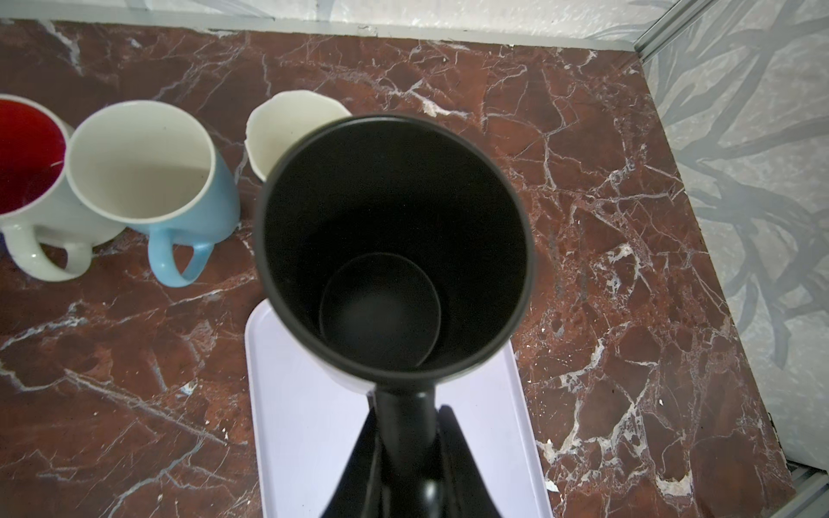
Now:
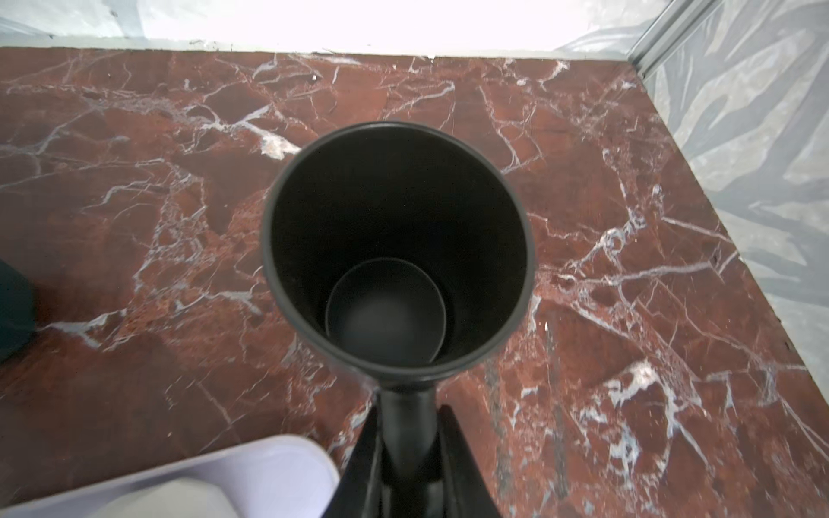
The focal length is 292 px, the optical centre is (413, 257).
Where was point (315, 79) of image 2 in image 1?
[445, 61]
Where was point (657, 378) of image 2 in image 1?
[632, 252]
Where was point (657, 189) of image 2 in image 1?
[643, 147]
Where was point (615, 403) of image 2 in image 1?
[611, 262]
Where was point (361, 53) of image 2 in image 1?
[469, 41]
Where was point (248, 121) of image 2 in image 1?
[412, 90]
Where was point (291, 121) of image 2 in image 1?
[436, 91]
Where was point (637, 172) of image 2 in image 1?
[633, 135]
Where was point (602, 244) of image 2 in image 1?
[610, 178]
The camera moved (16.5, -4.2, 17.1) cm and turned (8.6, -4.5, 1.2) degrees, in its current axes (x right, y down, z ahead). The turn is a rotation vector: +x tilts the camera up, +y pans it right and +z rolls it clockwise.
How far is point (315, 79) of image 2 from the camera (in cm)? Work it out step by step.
In image 1: (445, 61)
Lens distortion: small, but non-square pixels can throw off triangulation
Depth ≈ 27.0 cm
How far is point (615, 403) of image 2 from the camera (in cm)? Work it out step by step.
In image 1: (611, 262)
Lens distortion: small, but non-square pixels can throw off triangulation
Depth ≈ 22.0 cm
